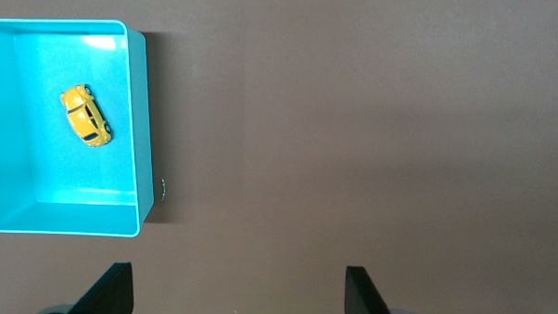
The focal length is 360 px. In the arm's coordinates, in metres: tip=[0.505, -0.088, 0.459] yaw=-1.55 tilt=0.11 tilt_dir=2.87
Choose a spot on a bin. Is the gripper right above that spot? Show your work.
Bin: at (139, 136)
Where the gripper would land: (264, 133)
Error right in the picture ≈ -0.193 m
Error up in the picture ≈ 0.008 m
Picture right, in the arm's axes = (cos(yaw), sin(yaw)) = (cos(-1.55), sin(-1.55)) = (0.021, -1.000)
Picture up, in the arm's axes = (-sin(yaw), cos(yaw)) = (1.000, 0.021)
Move = error right × picture right + error up × picture up = -0.193 × (0.021, -1.000) + 0.008 × (1.000, 0.021) = (0.004, 0.193) m
Goal = tip + move = (0.505, -0.088) + (0.004, 0.193) = (0.509, 0.105) m
Length of the move = √(0.004² + 0.193²) = 0.193 m
Lined up (within 0.02 m)? 0.193 ≥ 0.02, so no
